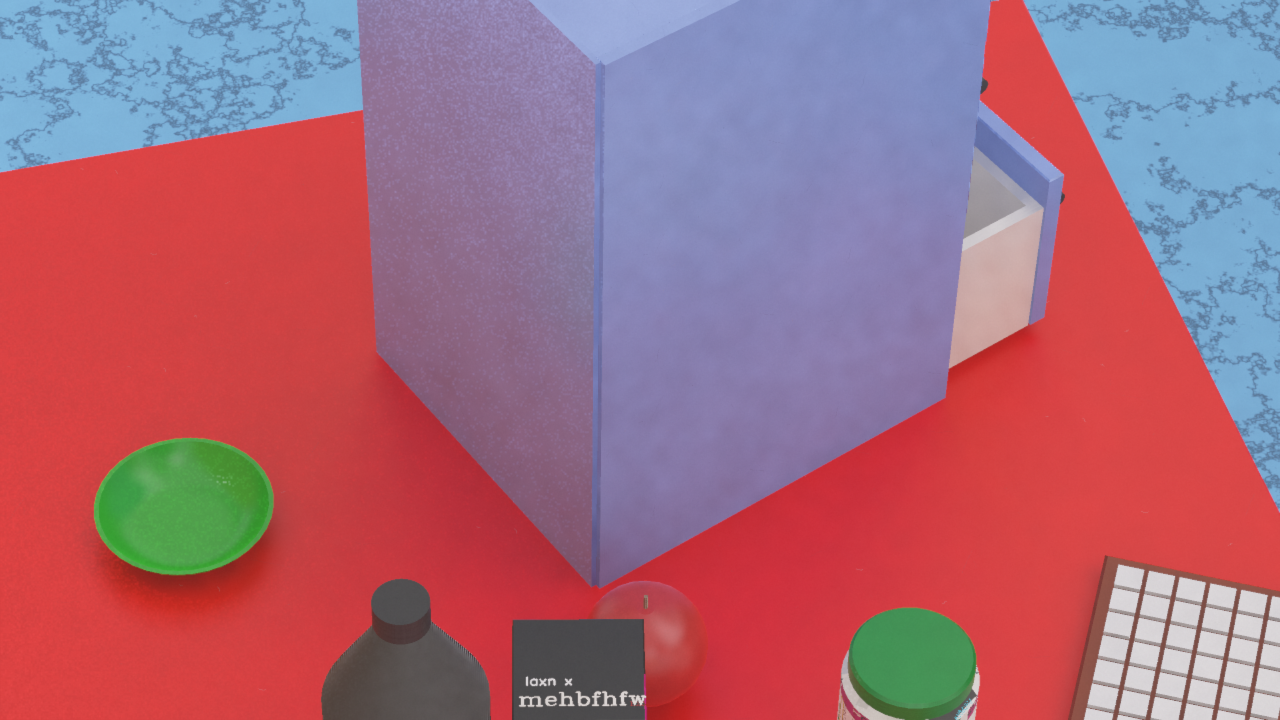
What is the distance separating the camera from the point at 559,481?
2.24 meters

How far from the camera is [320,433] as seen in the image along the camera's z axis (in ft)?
7.73

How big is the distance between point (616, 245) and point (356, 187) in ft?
1.59

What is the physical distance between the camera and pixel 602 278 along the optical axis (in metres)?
2.07

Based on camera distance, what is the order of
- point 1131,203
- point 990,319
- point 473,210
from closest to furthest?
point 473,210, point 990,319, point 1131,203

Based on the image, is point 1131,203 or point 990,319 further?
point 1131,203

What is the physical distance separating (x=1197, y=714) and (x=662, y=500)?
1.136 feet

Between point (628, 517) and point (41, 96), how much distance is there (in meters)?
1.81

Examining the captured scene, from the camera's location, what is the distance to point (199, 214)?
2.49m

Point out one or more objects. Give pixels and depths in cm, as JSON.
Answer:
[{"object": "bowl", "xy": [183, 506], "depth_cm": 230.8}]

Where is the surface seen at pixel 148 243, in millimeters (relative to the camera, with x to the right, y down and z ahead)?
(-328, -78, 2468)

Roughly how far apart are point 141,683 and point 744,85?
52.9 centimetres

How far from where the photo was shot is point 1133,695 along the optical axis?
7.228 feet

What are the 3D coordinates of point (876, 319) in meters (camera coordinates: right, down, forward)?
(0.145, -0.025, 2.274)

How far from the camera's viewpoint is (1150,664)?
2219 millimetres

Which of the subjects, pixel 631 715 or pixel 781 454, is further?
pixel 781 454

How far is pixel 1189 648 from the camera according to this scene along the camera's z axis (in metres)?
2.23

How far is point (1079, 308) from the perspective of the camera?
2440 mm
